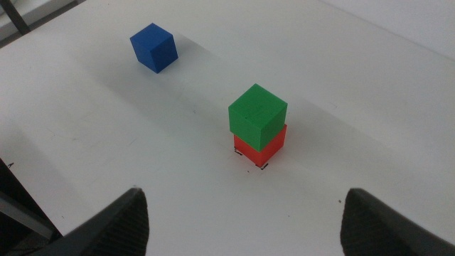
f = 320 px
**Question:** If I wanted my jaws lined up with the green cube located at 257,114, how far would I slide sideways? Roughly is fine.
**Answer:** 27 mm to the right.

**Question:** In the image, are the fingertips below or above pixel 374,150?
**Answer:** Below.

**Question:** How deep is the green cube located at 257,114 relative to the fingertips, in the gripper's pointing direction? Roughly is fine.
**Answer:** Approximately 257 mm.

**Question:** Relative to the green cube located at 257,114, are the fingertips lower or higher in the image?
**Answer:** Lower.

